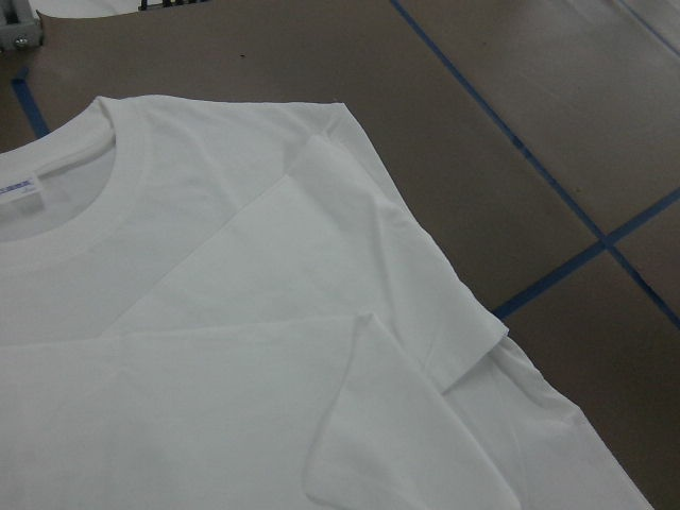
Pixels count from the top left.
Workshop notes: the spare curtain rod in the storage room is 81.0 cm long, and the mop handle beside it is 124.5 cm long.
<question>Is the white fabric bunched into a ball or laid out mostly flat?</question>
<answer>It is laid out mostly flat, with some parts overlapping and lightly creased.</answer>
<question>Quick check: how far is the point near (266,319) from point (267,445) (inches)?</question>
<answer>The straight-line distance between the point near (266,319) and point (267,445) is 3.3 in.</answer>
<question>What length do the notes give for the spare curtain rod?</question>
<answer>The notes give the spare curtain rod's length as 81.0 cm.</answer>
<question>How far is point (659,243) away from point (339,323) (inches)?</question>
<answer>A straight line from point (659,243) to point (339,323) would be 13.9 in long.</answer>
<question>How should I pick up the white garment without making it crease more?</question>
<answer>Lift it gently by both shoulders so the fabric hangs evenly.</answer>
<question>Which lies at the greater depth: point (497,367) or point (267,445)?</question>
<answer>Given point (497,367) and point (267,445), the farther one from the lens is point (497,367).</answer>
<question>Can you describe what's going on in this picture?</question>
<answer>White fabric, including what looks like a T-shirt with a round neckline, lies on a brown surface. Dark blue lines cross the surface, and a bit of grey hardware shows at the top left corner.</answer>
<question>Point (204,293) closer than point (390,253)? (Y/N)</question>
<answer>Y</answer>
